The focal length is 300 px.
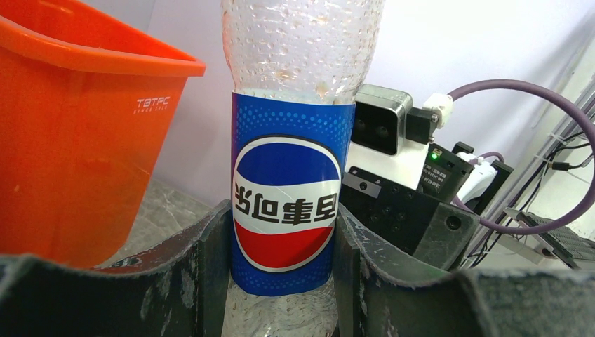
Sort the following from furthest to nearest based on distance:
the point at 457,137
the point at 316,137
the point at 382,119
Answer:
the point at 457,137
the point at 382,119
the point at 316,137

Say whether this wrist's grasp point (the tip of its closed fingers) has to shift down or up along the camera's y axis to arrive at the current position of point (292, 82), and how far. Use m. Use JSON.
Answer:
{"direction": "up", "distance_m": 0.047}

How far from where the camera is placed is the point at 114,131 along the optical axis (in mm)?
378

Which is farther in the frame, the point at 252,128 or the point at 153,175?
the point at 153,175

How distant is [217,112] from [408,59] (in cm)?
49.6

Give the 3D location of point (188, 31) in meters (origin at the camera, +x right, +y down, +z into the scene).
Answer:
(-0.273, -0.351, 0.759)

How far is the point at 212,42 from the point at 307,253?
30.03 inches

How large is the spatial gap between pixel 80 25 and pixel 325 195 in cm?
61.2

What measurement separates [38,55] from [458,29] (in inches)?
30.00

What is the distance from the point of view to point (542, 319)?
3.0 cm

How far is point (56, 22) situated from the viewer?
507 mm

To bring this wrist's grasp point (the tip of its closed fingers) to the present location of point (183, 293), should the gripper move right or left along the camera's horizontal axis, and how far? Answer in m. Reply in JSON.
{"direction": "left", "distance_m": 0.021}

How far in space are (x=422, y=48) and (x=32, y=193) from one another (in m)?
0.761

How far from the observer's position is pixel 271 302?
0.124m

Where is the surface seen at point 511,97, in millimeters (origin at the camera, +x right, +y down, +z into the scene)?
(515, -173, 717)

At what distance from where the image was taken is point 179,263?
0.243 feet

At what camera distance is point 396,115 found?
7.58 inches

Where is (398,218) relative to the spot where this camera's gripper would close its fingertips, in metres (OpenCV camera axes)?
(0.073, 0.014, 0.049)

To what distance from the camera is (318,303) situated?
12.8 cm

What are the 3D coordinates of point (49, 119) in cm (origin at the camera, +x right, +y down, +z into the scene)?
(-24.2, -5.0, 29.3)

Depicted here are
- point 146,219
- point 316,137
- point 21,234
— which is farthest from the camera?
point 146,219

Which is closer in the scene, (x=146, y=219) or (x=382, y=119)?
(x=382, y=119)

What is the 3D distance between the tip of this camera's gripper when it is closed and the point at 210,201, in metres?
0.785

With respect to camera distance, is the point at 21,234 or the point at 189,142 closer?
the point at 21,234

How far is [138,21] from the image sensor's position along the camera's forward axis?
73.1 centimetres

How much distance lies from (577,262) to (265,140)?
2.765ft

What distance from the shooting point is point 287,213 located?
0.364ft
